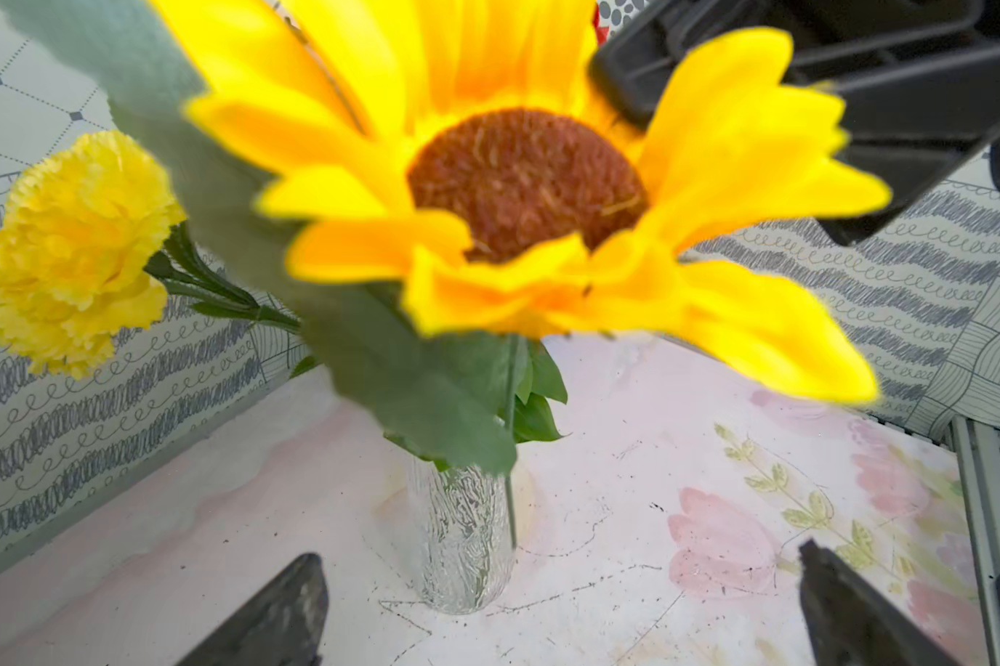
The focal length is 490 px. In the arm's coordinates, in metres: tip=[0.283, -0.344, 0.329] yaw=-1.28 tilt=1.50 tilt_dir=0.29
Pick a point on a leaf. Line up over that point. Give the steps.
Leaf: pixel (538, 410)
Where the gripper would land: (565, 580)
Error right in the image ≈ -0.013 m
Error up in the image ≈ 0.156 m
Image right, in the arm's axes = (cos(yaw), sin(yaw)) = (cos(-1.28), sin(-1.28)) = (0.287, -0.958)
Image up, in the arm's axes = (-sin(yaw), cos(yaw)) = (0.958, 0.287)
Move = error right * image right + error up * image up = -0.013 * (0.287, -0.958) + 0.156 * (0.958, 0.287) = (0.146, 0.057) m
New position = tip + move = (0.283, -0.344) + (0.146, 0.057) = (0.429, -0.287) m
Distance to move = sqrt(0.146^2 + 0.057^2) = 0.157 m
Lined up before moving (within 0.02 m)? 0.157 >= 0.02, so no
